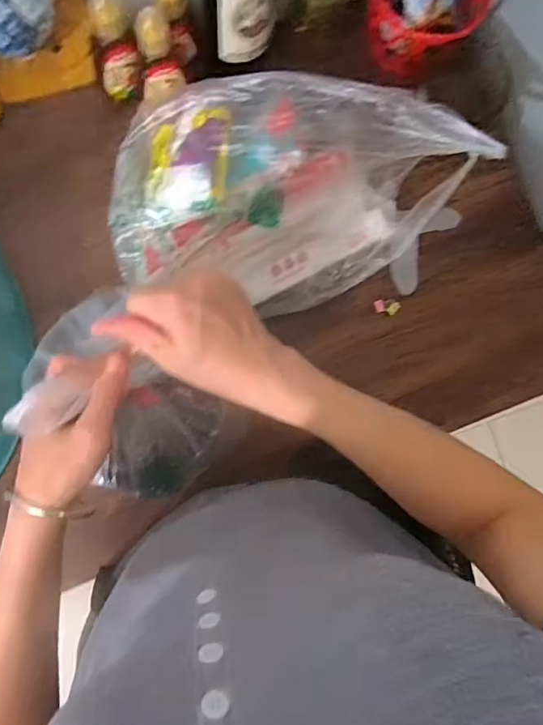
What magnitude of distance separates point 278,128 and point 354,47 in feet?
0.976

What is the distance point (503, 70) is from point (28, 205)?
632 mm

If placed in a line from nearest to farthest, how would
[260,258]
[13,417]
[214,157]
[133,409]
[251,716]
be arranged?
[251,716] → [13,417] → [133,409] → [214,157] → [260,258]

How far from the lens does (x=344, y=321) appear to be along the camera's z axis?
661 mm

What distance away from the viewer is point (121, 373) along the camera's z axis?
0.363m

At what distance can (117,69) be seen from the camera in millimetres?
614

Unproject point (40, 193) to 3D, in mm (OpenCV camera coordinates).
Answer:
(-288, -209, 645)

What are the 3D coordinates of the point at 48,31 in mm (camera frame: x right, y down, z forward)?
(-275, -404, 654)

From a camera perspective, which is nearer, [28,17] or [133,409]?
[133,409]

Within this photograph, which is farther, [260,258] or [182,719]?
[260,258]

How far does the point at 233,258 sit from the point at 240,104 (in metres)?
0.160

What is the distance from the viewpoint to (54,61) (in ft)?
2.190

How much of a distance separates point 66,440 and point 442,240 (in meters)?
0.549

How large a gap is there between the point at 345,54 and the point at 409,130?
1.090 feet

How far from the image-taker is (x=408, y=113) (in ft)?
1.754

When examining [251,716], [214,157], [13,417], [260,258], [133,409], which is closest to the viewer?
[251,716]

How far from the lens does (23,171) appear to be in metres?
0.641

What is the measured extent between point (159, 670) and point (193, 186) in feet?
1.557

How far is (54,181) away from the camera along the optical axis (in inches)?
25.61

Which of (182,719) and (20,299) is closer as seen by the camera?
(182,719)

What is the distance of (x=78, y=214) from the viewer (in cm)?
65.8

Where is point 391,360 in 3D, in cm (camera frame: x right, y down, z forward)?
(15.7, 0.0, 65.1)

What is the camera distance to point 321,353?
663 mm
